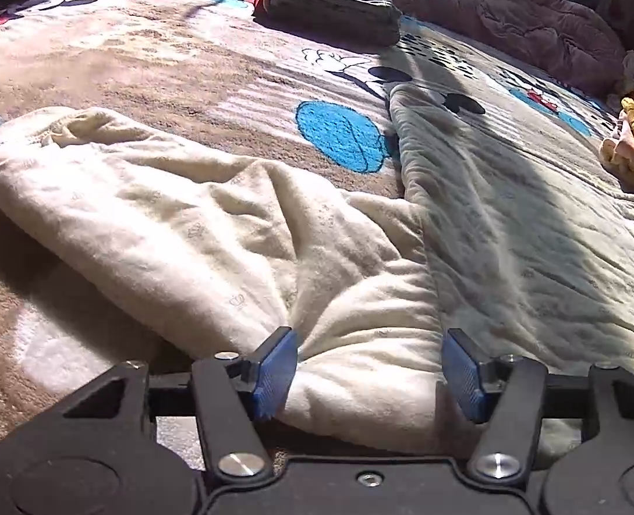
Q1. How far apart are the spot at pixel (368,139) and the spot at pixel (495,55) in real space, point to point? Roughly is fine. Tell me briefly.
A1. About 104 cm, straight-line.

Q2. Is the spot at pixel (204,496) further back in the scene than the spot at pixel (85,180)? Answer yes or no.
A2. No.

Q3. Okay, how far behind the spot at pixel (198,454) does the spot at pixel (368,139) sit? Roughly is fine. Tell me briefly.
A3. About 21 cm further away.

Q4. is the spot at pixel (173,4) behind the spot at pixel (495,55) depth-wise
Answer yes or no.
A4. No.

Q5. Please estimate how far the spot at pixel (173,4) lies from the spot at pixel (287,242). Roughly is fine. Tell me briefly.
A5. Close to 60 cm.

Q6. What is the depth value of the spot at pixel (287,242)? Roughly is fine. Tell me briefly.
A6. Depth: 19 cm.

